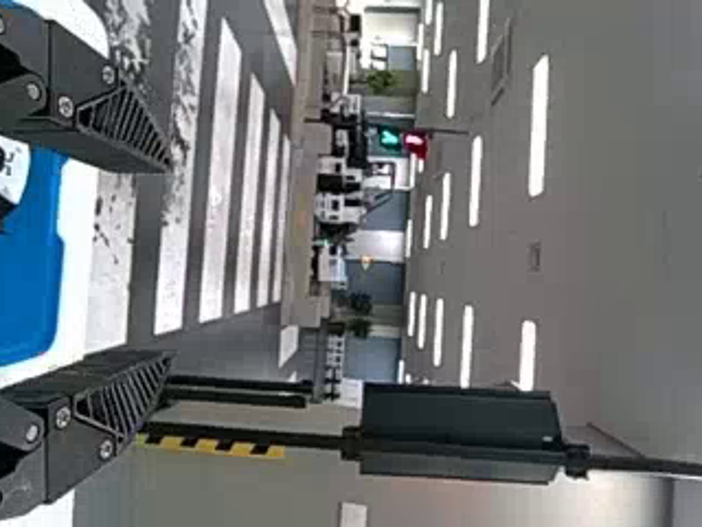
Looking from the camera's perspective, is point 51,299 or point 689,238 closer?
point 51,299

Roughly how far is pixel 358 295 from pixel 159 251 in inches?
327.33

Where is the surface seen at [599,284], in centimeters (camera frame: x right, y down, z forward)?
(157.6, 13.2, 307.5)

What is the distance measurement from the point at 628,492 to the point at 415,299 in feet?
24.208

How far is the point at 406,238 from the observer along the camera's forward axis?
35.173ft

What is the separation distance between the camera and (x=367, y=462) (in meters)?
1.652

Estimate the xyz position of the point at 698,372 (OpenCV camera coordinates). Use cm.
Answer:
(155.1, 48.6, 217.8)

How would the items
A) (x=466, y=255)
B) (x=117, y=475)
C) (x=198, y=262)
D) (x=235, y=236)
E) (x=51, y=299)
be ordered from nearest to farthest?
(x=51, y=299) < (x=117, y=475) < (x=198, y=262) < (x=235, y=236) < (x=466, y=255)

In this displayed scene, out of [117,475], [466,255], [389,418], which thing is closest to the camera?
[389,418]

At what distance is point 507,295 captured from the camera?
15.851 ft

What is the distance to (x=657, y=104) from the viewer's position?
2.587 metres

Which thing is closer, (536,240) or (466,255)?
(536,240)

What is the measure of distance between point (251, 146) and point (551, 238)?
2.727m

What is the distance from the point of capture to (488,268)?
5.582 m

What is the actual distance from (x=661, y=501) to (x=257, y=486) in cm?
191.4

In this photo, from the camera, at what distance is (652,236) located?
2566 mm

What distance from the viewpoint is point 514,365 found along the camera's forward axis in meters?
4.540

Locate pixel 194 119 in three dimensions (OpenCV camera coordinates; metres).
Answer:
(-0.987, -0.904, 2.927)

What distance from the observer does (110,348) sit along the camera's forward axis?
80.70 inches

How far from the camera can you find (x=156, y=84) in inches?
93.40

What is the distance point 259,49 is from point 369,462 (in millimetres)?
4018

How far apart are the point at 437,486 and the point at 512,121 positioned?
153.65 inches

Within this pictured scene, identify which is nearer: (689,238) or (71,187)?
(71,187)
